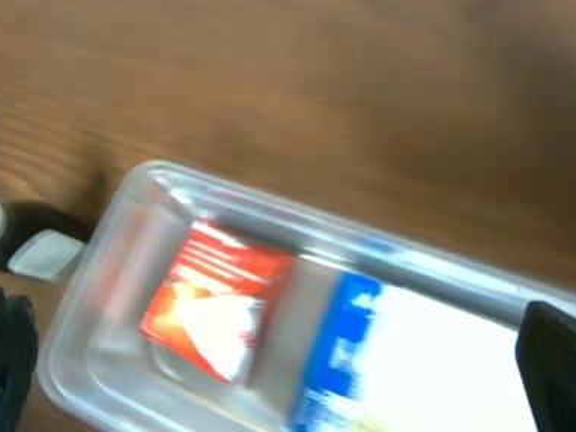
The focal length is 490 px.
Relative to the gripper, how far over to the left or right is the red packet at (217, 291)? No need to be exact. Just about 4cm left.
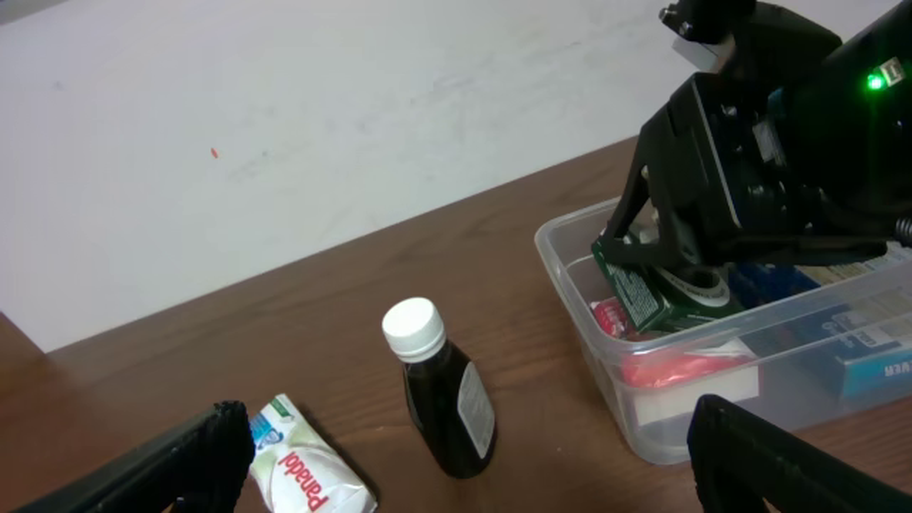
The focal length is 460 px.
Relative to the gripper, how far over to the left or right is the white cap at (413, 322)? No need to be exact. Just about 2cm left.
